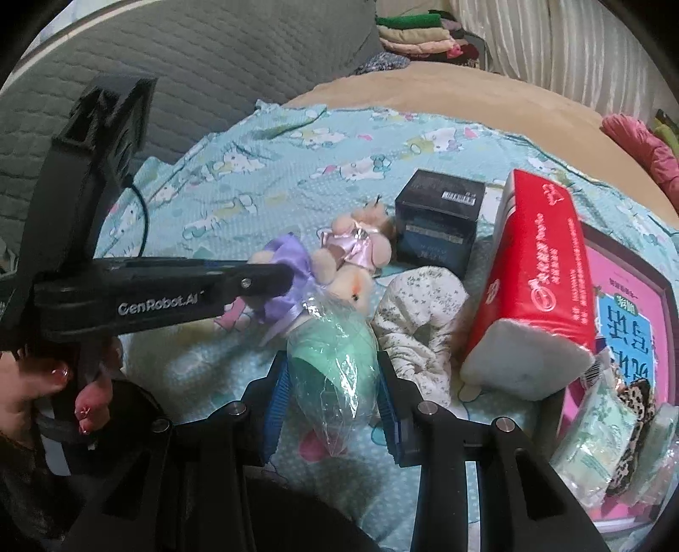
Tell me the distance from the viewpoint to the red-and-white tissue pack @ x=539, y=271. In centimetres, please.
12 centimetres
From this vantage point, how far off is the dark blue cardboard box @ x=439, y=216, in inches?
8 inches
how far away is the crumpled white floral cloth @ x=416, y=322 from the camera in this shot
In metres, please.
0.16 metres
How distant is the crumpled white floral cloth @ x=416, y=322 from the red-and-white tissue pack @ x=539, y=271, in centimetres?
8 centimetres
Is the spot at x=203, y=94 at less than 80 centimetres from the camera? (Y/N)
Y
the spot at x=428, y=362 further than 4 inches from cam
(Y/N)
Y
